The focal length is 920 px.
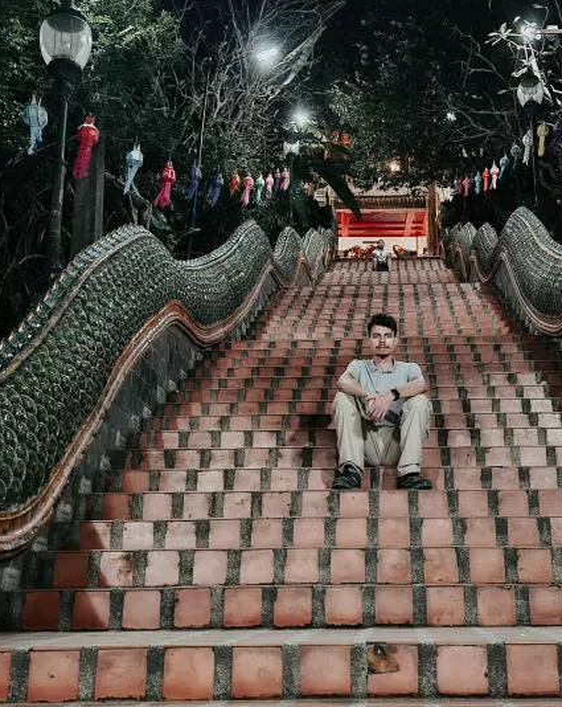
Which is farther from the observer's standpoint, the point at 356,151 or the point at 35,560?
the point at 356,151

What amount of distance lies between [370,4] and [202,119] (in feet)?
35.1

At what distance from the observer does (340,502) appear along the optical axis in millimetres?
4737

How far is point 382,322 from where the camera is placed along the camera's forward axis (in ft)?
18.1

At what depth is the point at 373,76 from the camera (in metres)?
25.9

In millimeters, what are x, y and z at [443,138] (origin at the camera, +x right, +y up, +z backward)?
(4244, 5593, -23734)

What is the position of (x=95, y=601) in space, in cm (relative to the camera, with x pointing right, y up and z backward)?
(-79, -106, -400)

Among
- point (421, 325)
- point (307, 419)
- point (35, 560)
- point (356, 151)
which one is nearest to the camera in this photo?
point (35, 560)

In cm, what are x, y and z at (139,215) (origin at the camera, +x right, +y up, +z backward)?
(-240, 236, -1607)

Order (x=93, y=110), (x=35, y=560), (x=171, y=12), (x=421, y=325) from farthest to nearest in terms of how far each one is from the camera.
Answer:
(x=171, y=12), (x=93, y=110), (x=421, y=325), (x=35, y=560)

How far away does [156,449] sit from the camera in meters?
5.99

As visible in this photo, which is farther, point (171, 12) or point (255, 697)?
point (171, 12)

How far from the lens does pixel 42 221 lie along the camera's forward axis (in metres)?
15.4

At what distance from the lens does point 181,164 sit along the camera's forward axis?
17189 millimetres

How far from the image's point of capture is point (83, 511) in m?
5.11

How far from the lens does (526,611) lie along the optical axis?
3.71 meters

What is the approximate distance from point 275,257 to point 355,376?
9.21 m

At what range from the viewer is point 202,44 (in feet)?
64.2

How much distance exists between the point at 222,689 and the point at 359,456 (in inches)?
81.0

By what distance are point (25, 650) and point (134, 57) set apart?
41.0ft

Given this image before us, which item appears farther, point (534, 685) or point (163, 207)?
point (163, 207)

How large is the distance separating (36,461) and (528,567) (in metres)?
2.36

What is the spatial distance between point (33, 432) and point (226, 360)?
4.26 meters
